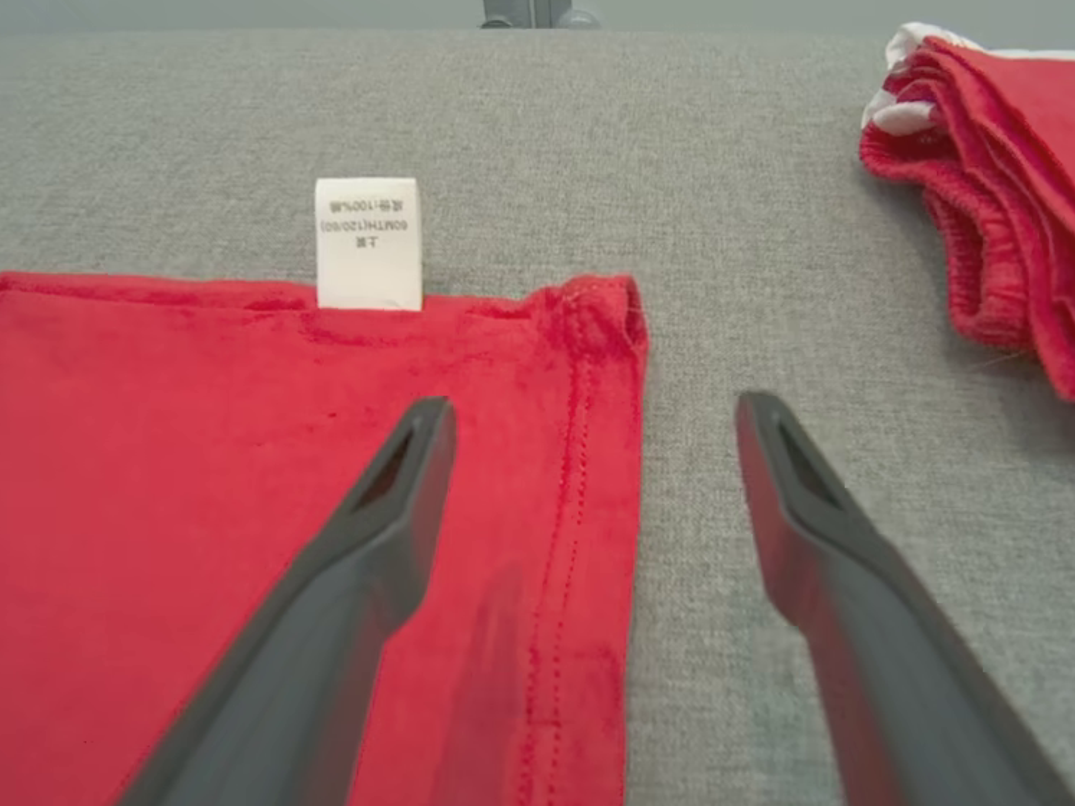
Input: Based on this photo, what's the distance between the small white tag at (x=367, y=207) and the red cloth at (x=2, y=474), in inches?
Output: 4
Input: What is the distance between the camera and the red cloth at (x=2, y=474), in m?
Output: 0.16
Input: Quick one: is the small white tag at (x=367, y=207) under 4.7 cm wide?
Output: yep
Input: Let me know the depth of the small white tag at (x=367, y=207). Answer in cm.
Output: 17
